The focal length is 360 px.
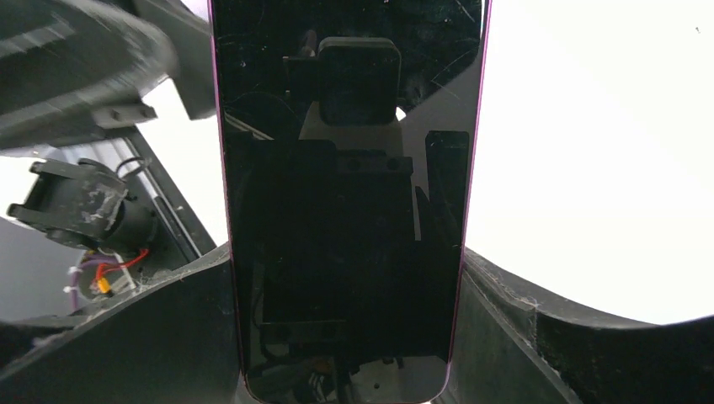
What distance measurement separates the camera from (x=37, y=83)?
113 millimetres

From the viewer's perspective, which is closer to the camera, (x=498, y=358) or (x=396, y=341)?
(x=498, y=358)

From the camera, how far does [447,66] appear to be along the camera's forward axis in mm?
91

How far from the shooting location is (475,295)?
101 millimetres

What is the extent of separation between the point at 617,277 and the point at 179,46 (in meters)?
0.426

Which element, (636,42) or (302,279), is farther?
(636,42)

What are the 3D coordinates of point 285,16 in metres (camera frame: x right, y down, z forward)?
(-0.016, -0.043, 0.085)

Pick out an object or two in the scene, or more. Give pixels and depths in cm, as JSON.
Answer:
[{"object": "phone", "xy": [344, 151], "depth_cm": 9.6}]

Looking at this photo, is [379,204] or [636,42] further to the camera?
[636,42]

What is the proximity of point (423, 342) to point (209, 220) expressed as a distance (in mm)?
425

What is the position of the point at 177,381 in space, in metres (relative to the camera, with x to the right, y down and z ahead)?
(-0.038, 0.039, 0.078)

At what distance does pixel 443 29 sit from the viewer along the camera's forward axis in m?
0.088

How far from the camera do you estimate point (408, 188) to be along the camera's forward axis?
100 millimetres

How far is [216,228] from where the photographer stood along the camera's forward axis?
473mm

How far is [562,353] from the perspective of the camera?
60mm

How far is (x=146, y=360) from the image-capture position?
0.066m

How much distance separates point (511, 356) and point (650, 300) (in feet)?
1.220

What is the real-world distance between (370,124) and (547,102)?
17.25 inches
